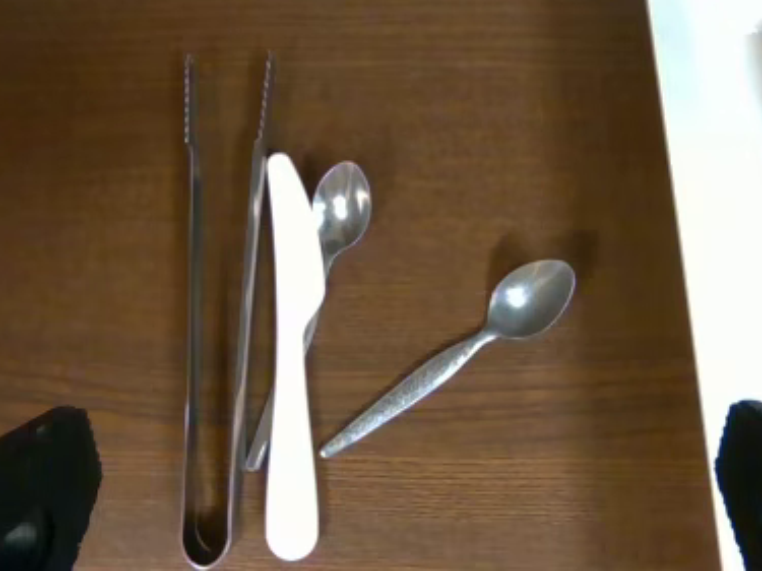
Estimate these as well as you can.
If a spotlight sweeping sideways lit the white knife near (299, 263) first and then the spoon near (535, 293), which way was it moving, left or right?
Right

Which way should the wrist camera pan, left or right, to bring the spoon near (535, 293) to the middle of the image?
Right

